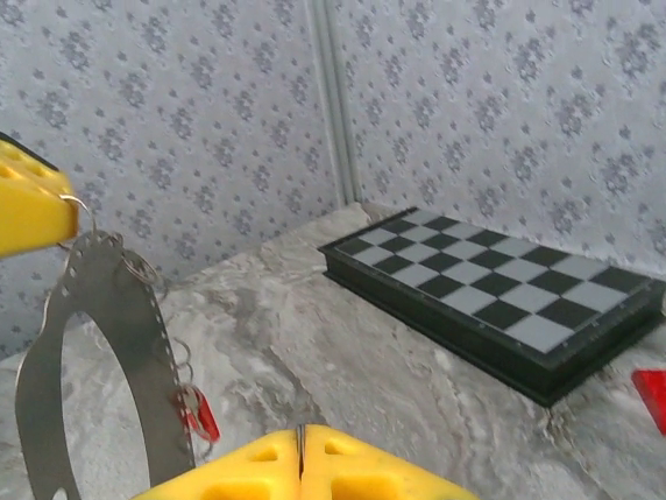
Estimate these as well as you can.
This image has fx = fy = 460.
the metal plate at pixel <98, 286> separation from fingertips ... 13.6 centimetres
